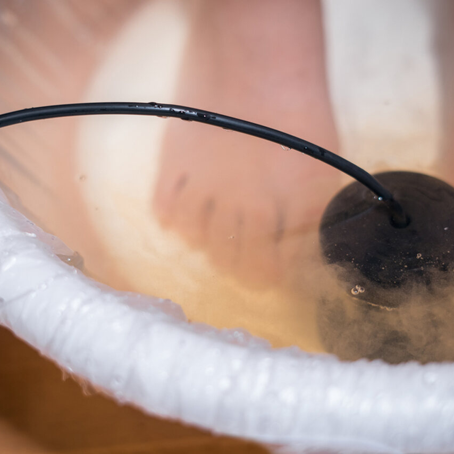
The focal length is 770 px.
Prompt: Let me know the depth of pixel x=106, y=183.
Response: The camera is 13 in from pixel x=106, y=183.

Prompt: Is the black round device near x=400, y=271 less than 20 in away from where the picture was taken? Reply YES or NO.
Response: YES

Prompt: Estimate depth: pixel x=266, y=198.
Response: The camera is 14 in from pixel x=266, y=198.

Prompt: What's the distance to pixel x=175, y=19 from the camera position?
Response: Somewhere near 14 in.

Prompt: Depth reading at pixel x=260, y=18?
Response: Close to 14 in.

Prompt: Now find how far the black round device near x=400, y=271 is from pixel x=266, y=198.
Response: Best guess: 3 in.

Prompt: If you measured straight from pixel x=260, y=18 to pixel x=106, y=183 with a ruler, what would you get?
Response: Close to 4 in.

